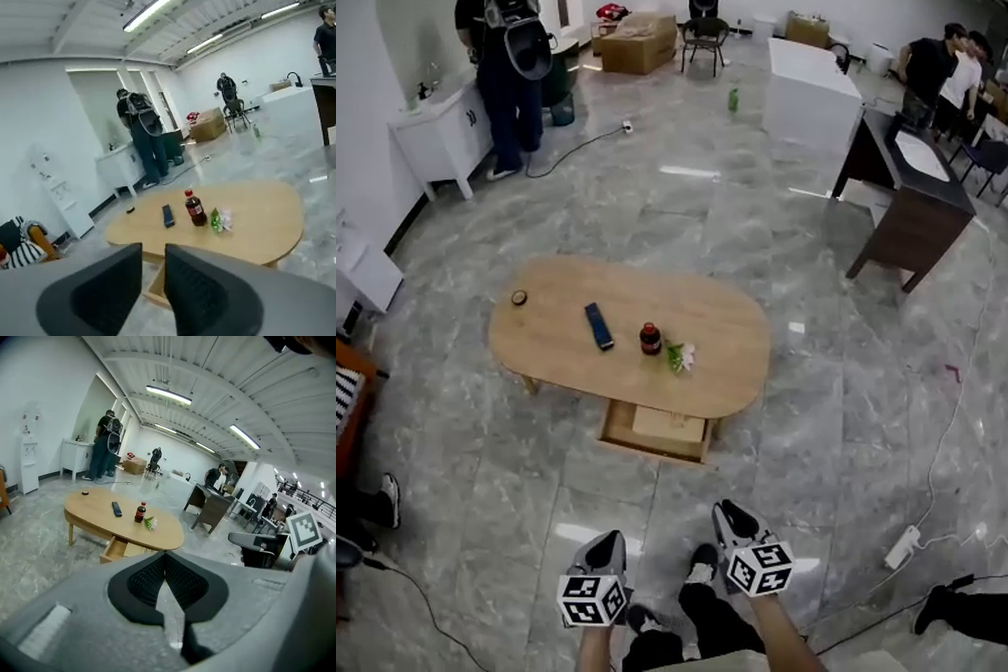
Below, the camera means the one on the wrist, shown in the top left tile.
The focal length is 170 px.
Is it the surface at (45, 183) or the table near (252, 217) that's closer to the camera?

the table near (252, 217)

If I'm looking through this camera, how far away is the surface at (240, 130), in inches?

148.4 in

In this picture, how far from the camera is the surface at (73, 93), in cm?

259.5 cm

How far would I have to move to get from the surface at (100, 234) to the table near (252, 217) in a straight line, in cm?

181.2 cm

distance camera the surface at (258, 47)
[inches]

170.0 in

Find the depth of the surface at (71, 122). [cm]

247.9 cm

